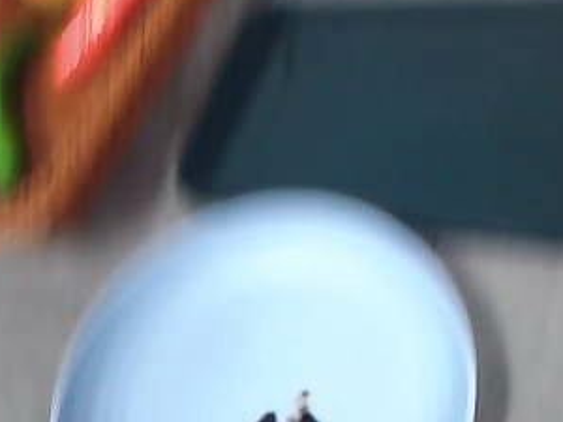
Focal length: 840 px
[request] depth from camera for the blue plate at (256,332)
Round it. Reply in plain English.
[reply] Approximately 42 centimetres.
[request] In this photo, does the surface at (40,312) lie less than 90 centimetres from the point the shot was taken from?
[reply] Yes
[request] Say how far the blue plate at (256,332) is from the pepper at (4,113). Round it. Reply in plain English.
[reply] I get 23 centimetres.
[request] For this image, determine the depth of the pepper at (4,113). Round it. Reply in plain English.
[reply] Somewhere near 54 centimetres.
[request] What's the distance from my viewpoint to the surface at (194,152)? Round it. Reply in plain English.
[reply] Close to 49 centimetres.
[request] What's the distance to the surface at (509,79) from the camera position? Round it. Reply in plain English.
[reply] The depth is 44 centimetres.
